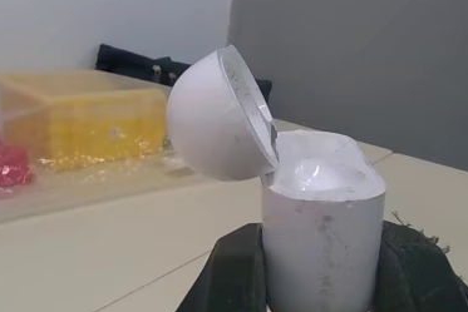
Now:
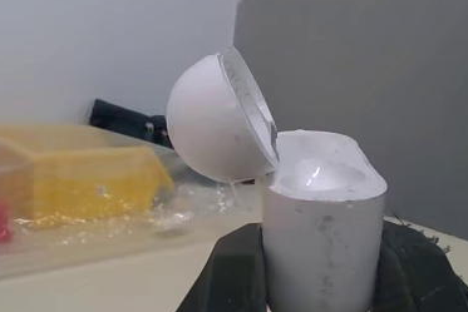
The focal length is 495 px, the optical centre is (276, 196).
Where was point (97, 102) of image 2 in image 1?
[102, 47]
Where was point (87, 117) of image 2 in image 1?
[93, 61]
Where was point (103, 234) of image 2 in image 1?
[121, 173]
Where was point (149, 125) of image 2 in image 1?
[156, 68]
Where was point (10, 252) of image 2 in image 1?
[36, 190]
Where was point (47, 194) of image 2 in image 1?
[64, 136]
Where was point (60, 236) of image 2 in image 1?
[81, 175]
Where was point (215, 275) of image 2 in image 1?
on the gripper
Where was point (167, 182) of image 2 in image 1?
hidden
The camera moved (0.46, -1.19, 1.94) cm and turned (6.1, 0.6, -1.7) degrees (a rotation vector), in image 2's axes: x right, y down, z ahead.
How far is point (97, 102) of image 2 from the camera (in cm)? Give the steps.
Same point in image 1: (102, 47)
Lens distortion: small
With the camera's turn undone = (102, 47) rotated by (-6.1, -0.6, 1.7) degrees = (104, 97)
Parallax in x = 104 - 97 = 7 px, too small to triangulate
Estimated depth ≈ 75.2 cm
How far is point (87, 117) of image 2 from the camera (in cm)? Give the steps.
Same point in image 1: (93, 61)
Lens distortion: small
With the camera's turn undone = (93, 61) rotated by (-6.1, -0.6, 1.7) degrees = (95, 111)
Parallax in x = 95 - 87 = 8 px, too small to triangulate
Estimated depth ≈ 75.8 cm
